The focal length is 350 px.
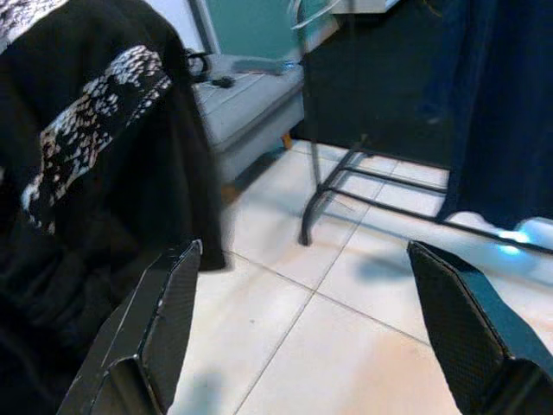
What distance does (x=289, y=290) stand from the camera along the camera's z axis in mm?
860

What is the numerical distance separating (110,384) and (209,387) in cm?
77.7

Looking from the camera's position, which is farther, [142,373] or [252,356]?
[252,356]

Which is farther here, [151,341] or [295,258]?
[295,258]

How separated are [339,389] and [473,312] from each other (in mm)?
698

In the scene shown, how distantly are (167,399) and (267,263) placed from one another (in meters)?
0.860

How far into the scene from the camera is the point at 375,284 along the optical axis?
0.817 meters

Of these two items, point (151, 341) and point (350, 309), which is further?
point (350, 309)

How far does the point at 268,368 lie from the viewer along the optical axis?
2.427 ft

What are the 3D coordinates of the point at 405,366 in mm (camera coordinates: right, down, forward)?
(252, 322, 679)

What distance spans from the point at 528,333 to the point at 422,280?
3.0cm

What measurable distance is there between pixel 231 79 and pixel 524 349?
1137mm

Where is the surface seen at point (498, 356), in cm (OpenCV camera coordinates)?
(4.2, 3.0, 6.6)

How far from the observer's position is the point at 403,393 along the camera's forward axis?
0.644 m

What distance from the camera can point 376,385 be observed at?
667mm

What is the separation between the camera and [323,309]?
0.806 metres

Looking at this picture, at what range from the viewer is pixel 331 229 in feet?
3.155

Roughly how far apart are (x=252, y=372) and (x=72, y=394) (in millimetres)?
759

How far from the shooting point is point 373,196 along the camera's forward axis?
1.011 m

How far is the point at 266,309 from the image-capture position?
83.9 cm

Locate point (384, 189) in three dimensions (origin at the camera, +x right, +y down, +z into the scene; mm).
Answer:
(315, -34, 1018)
